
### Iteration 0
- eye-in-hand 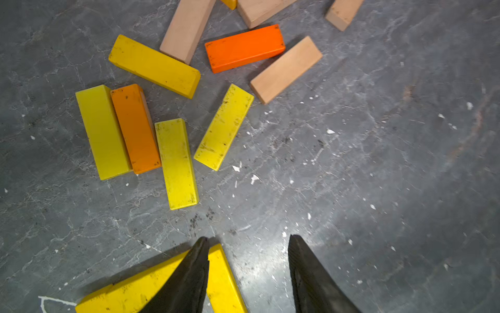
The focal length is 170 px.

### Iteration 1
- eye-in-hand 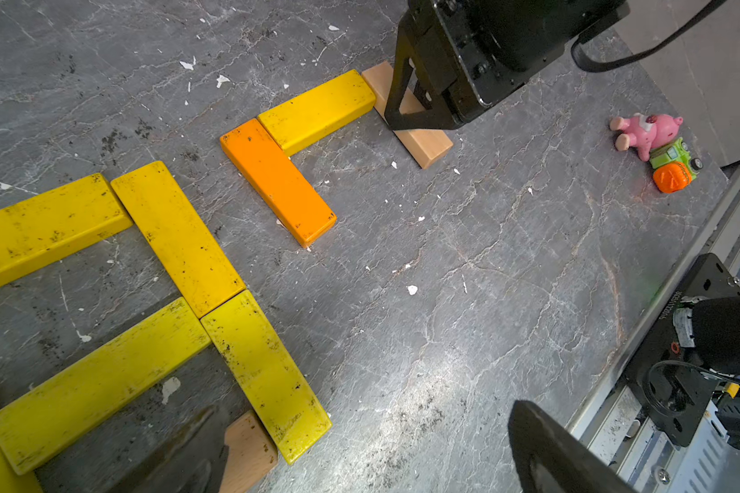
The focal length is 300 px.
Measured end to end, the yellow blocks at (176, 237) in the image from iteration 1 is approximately 9 cm.
